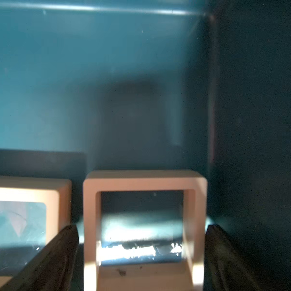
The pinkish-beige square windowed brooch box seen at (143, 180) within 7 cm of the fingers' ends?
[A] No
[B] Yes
[B] Yes
